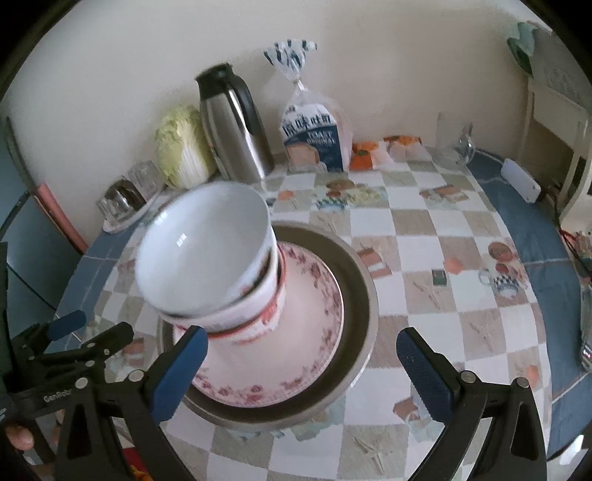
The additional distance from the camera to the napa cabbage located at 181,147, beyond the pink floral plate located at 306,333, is 188 millimetres.
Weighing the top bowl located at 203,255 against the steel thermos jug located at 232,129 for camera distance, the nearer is the top bowl.
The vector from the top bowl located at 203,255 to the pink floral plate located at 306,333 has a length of 123 millimetres.
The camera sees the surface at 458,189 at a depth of 345 millimetres.
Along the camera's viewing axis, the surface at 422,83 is 345 millimetres out.
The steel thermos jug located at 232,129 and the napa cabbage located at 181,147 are 129 millimetres apart.
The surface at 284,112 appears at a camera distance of 364 millimetres.
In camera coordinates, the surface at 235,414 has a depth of 149 millimetres.
